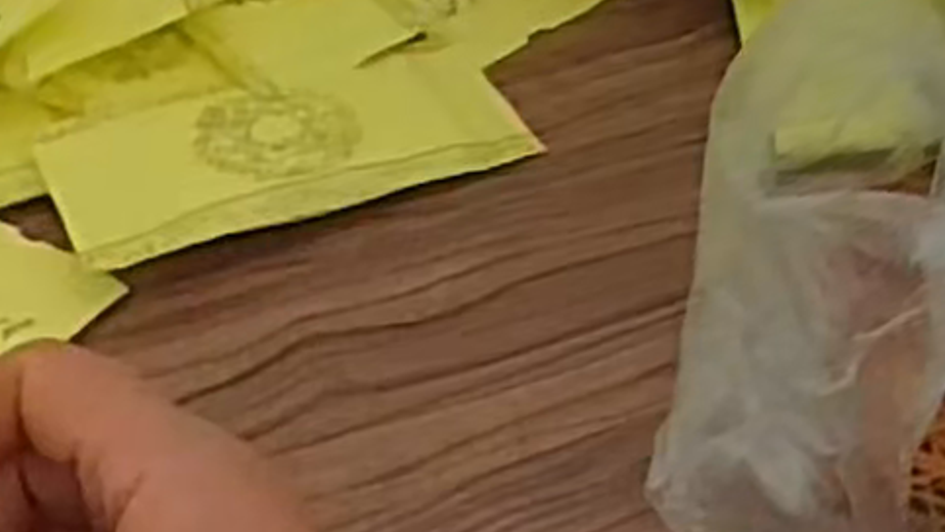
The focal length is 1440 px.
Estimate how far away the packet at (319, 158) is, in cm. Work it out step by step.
Opposite edges: (56, 210), (495, 89)
Physical size ≈ 17.2 cm
Apparent size = √((495 - 56)² + (210 - 89)²) = 455 px
Distance from the camera = focal length × physical size / apparent size = 1440 × 17.2 / 455 = 54.4 cm
